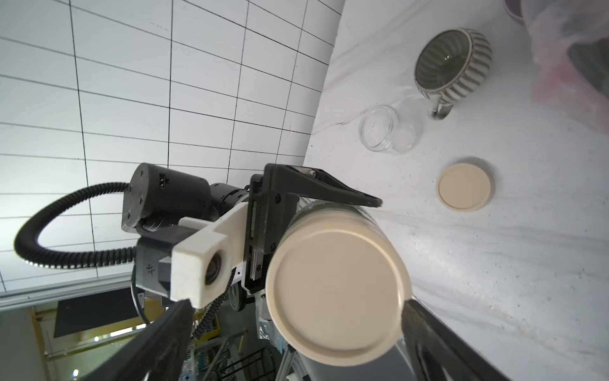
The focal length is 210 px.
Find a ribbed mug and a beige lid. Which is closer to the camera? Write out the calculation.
Ribbed mug: pixel (451, 65), depth ≈ 37.7 cm
Beige lid: pixel (337, 294), depth ≈ 11.7 cm
Compare the depths: 11.7 < 37.7
Closer to the camera: beige lid
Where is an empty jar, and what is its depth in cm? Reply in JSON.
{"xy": [383, 132], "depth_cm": 41.1}
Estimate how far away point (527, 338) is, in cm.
31.2
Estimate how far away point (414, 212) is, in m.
0.451
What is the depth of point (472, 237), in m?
0.368
